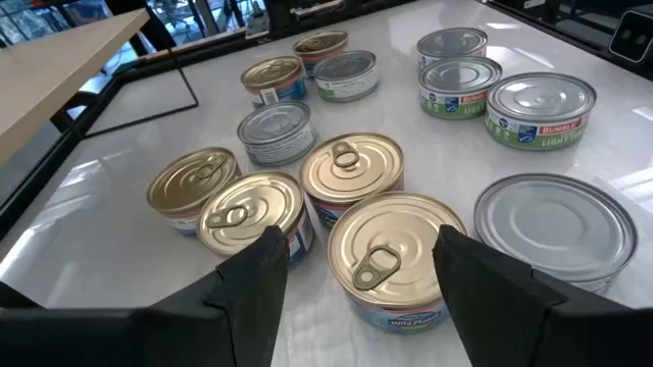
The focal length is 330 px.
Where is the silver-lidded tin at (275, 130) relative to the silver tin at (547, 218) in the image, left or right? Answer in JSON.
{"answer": "left"}
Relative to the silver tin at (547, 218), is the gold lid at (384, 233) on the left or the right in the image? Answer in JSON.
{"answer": "left"}
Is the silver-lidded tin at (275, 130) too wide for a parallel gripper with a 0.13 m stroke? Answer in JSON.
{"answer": false}
